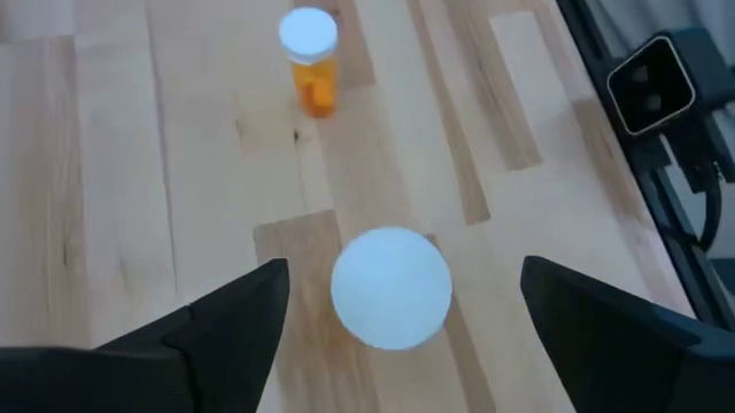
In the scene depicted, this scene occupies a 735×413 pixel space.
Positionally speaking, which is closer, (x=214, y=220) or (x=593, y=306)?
(x=593, y=306)

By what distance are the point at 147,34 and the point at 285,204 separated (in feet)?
0.48

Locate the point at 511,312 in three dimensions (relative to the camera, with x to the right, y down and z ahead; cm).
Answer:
(7.7, 5.6, 20.3)

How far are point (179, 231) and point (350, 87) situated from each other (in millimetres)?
132

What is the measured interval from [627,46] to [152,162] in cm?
31.7

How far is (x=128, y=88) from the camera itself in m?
0.22

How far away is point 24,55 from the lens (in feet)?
0.74

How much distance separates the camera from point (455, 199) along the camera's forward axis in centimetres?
21.9

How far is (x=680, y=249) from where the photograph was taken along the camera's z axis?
218 millimetres

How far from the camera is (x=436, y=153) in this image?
0.741 ft

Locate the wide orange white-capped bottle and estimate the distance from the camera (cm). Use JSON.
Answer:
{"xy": [391, 288], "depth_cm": 13.7}

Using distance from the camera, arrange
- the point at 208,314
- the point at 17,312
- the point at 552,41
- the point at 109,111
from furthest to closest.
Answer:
1. the point at 552,41
2. the point at 109,111
3. the point at 17,312
4. the point at 208,314

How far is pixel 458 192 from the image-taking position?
22.0cm

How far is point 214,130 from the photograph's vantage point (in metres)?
0.22

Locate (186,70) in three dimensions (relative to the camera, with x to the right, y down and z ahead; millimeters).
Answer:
(-115, -87, 230)

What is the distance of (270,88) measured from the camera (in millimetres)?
231

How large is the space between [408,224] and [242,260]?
0.307 ft

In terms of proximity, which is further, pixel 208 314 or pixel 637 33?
pixel 637 33
